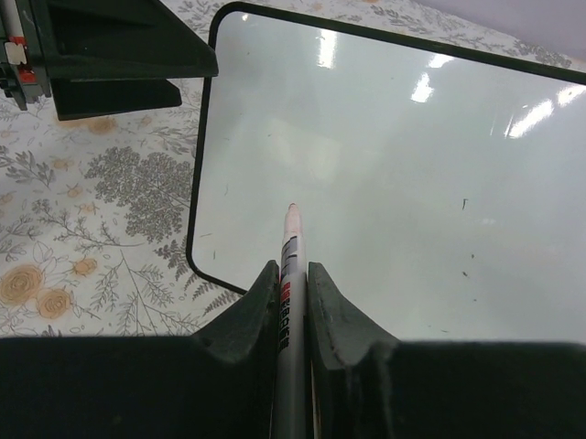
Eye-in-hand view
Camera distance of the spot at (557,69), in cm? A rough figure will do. approx. 20 cm
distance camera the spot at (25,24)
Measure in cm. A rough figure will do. approx. 16 cm
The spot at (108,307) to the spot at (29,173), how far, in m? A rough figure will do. approx. 0.19 m
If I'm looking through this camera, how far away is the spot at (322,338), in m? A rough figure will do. approx. 0.08 m
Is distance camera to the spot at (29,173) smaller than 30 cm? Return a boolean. false
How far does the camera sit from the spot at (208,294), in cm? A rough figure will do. approx. 35 cm
